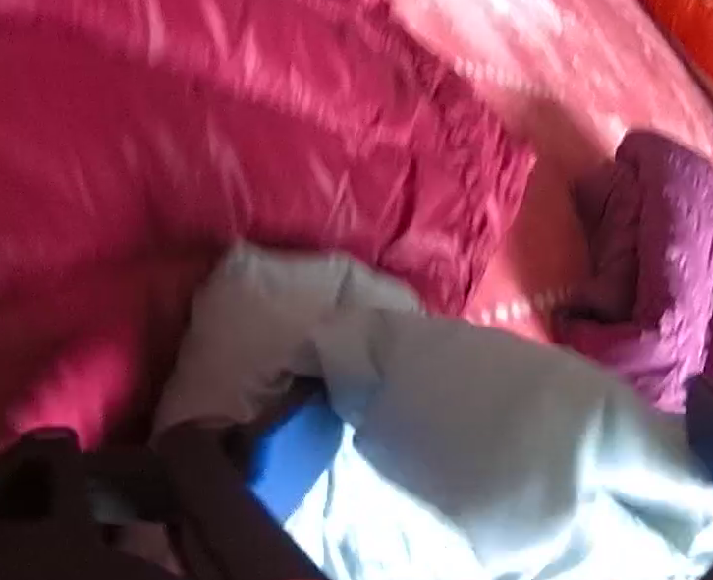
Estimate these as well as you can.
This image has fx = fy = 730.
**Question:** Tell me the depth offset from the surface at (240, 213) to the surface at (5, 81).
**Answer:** Looks like -6.3 centimeters.

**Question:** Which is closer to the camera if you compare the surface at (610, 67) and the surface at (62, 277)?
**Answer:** That would be the surface at (62, 277).

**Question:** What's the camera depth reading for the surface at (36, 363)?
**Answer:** Depth: 12.3 centimeters.

